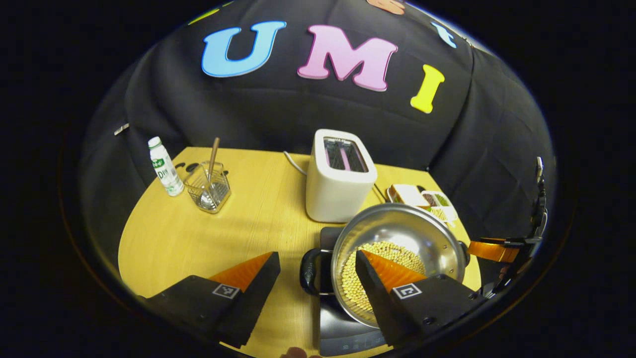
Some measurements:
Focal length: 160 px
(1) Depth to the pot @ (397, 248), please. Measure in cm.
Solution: 25.3 centimeters
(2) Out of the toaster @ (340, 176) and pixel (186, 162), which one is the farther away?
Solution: Pixel (186, 162)
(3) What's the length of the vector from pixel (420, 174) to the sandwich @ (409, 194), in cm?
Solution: 28.0 centimeters
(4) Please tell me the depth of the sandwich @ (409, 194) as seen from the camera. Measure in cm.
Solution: 41.1 centimeters
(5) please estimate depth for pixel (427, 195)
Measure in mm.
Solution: 456 millimeters
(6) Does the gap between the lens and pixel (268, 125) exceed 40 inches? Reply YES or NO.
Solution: NO
